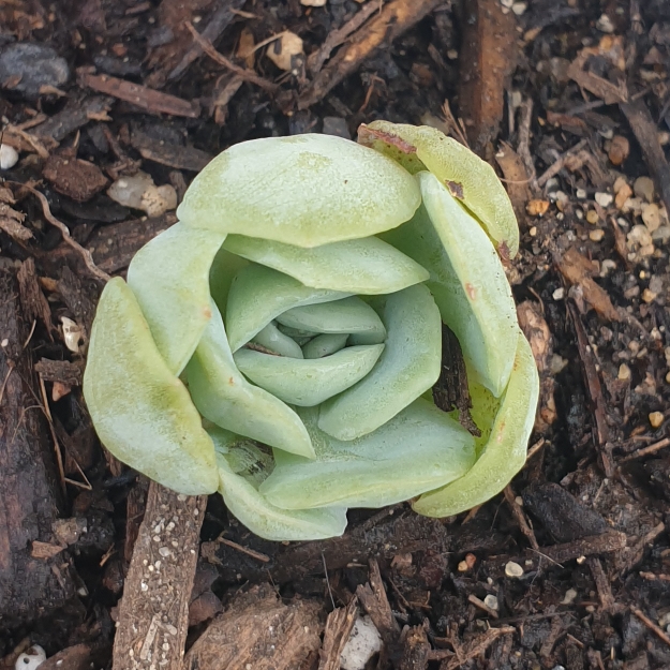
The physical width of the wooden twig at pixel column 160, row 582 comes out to 0.8 centimetres.
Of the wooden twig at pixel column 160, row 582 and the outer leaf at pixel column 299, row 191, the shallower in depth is the outer leaf.
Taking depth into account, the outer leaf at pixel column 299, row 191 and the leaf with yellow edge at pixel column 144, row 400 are 2.6 centimetres apart.
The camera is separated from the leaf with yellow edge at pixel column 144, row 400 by 10.2 centimetres.
